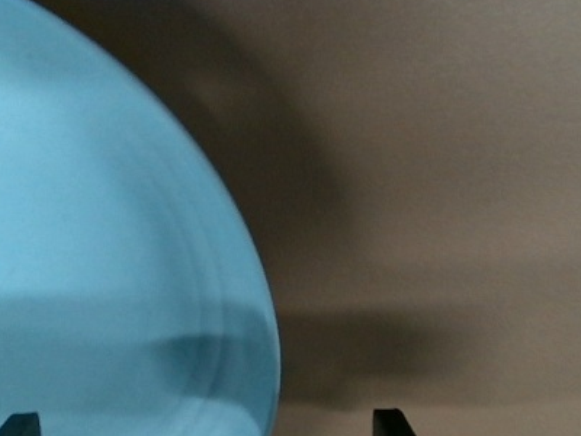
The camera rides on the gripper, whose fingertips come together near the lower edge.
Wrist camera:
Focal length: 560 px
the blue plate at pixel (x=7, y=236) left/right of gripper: left
